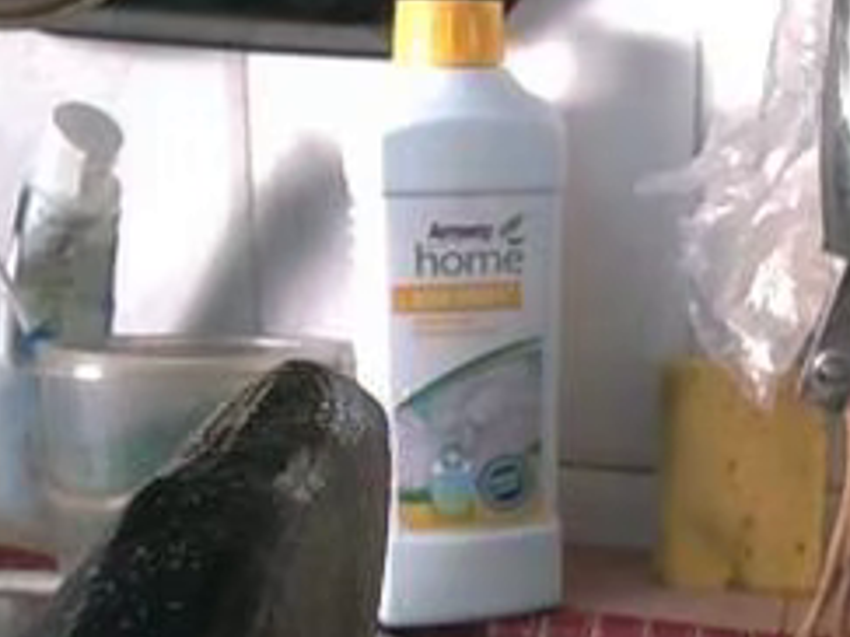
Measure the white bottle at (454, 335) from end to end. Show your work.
Real size ≈ 22.8 cm
Edges: (454, 1), (454, 621)
Apparent size = 621 - 1 = 620 px
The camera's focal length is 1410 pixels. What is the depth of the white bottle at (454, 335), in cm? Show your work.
Depth = focal length × real size / apparent size = 1410 × 22.8 / 620 = 51.9 cm
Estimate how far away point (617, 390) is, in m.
0.598
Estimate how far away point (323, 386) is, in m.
0.094
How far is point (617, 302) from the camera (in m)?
0.590
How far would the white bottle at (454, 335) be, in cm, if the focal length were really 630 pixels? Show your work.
Depth = focal length × real size / apparent size = 630 × 22.8 / 620 = 23.2 cm
